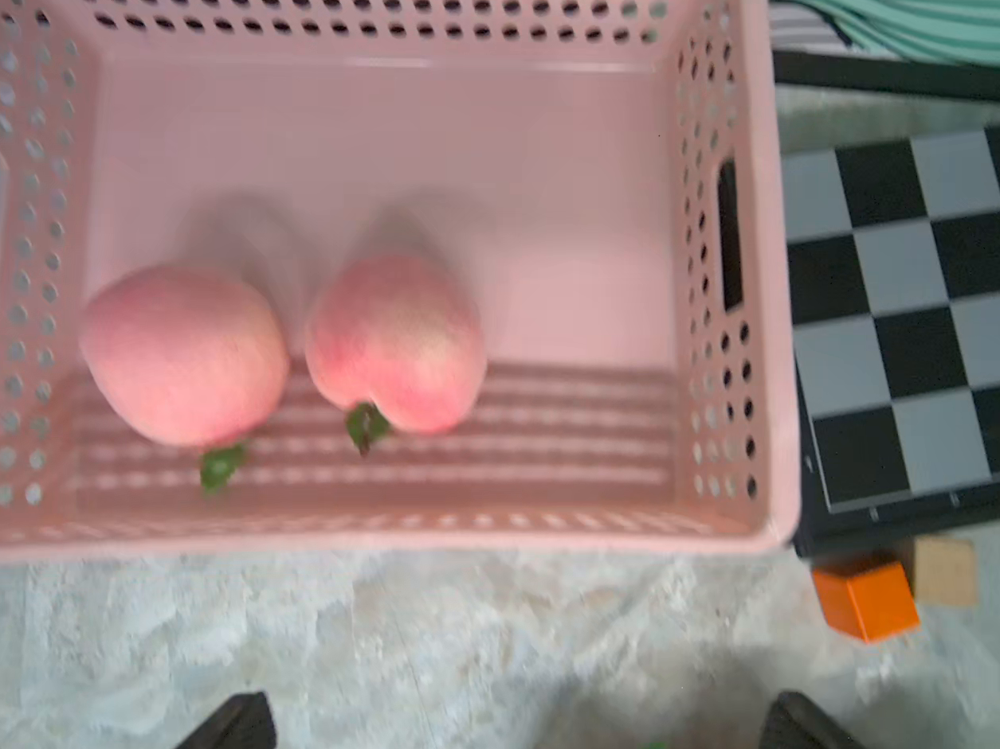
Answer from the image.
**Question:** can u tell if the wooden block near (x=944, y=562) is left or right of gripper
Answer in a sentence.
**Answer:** Relative to the end effector, the wooden block near (x=944, y=562) falls on the right.

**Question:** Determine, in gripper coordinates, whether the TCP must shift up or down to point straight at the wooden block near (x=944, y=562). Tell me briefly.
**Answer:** The gripper should go down.

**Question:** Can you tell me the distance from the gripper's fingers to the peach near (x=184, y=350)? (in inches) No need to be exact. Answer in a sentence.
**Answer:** The peach near (x=184, y=350) is located 7 in from the end effector's fingertips.

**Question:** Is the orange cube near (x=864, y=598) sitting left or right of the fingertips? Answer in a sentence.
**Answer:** Relative to my fingers, the orange cube near (x=864, y=598) is on my right.

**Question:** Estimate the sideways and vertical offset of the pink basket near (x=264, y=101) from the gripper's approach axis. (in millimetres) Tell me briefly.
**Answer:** You'd move 134 mm left and 99 mm up.

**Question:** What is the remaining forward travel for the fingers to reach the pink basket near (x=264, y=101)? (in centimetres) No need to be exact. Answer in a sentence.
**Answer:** The approach depth from the fingertips to the pink basket near (x=264, y=101) is about 27 cm.

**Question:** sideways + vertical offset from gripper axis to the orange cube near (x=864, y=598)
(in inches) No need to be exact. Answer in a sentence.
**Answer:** It's 7 in right and 4 in down in the gripper's frame.

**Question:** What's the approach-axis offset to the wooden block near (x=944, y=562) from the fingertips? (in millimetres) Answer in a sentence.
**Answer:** The wooden block near (x=944, y=562) lies ahead of the gripper tips, along the gripper axis, by 136 mm.

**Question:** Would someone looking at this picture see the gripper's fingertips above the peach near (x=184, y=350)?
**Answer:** No.

